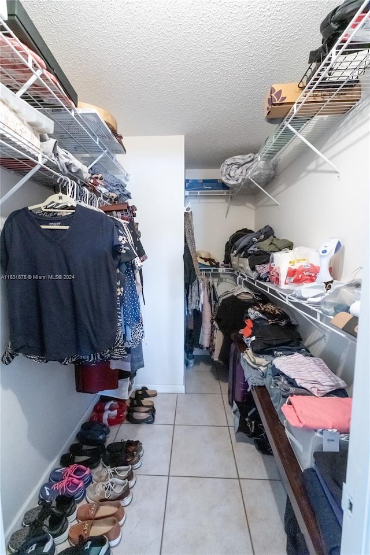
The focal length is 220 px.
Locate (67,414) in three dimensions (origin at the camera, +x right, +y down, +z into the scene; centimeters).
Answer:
(-80, 93, 152)

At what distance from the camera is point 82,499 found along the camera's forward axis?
120 cm

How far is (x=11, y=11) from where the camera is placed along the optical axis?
650 mm

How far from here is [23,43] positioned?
74 centimetres

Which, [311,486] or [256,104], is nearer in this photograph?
[311,486]

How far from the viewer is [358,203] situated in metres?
0.99

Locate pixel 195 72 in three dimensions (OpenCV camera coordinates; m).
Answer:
(0.06, -1.12, 1.21)

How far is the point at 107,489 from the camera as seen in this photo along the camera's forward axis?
47.8 inches

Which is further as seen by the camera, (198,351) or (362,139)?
(198,351)

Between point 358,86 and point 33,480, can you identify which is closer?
point 358,86

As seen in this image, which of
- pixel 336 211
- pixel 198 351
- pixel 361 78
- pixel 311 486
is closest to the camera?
pixel 311 486

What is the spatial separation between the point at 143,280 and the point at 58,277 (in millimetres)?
1145

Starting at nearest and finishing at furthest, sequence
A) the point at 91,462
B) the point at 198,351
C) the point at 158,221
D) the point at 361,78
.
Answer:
1. the point at 361,78
2. the point at 91,462
3. the point at 158,221
4. the point at 198,351

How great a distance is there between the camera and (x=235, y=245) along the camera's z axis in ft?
7.02

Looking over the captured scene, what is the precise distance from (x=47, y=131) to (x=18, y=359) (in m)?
1.04

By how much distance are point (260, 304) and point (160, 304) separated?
900 mm

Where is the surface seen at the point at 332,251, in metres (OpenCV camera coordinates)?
(0.68, -0.12, 1.02)

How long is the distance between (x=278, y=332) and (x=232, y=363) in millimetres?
603

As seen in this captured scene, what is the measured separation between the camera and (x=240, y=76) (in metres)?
1.23

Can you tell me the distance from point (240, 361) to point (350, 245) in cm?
93

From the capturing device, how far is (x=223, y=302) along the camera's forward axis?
6.68 feet

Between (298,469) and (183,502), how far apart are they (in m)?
0.76

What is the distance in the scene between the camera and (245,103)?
4.81ft
